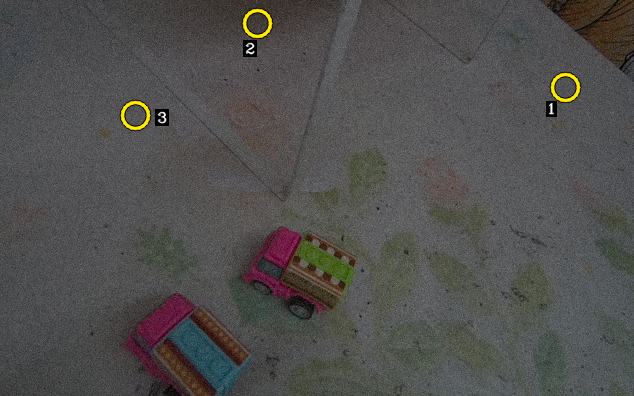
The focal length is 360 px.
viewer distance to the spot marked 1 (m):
0.436
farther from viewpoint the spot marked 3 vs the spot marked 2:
spot marked 2
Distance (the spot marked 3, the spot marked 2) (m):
0.145
